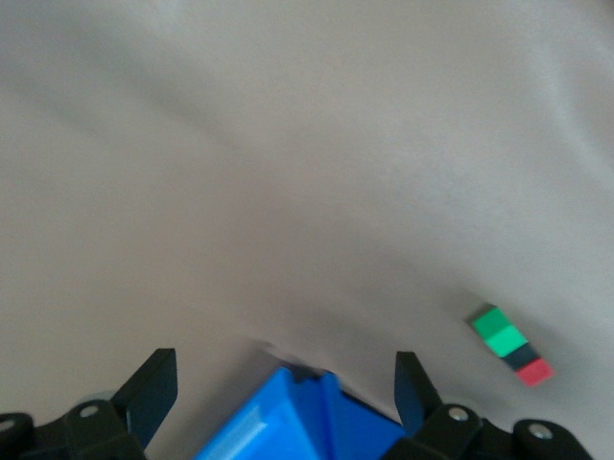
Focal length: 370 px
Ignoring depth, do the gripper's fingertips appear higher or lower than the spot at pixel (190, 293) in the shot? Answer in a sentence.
The gripper's fingertips are lower in the shot.
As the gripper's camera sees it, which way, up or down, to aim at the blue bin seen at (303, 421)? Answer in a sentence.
Nudge it down.
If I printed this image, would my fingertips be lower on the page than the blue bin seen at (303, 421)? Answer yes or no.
No.
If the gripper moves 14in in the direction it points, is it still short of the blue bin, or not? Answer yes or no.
no
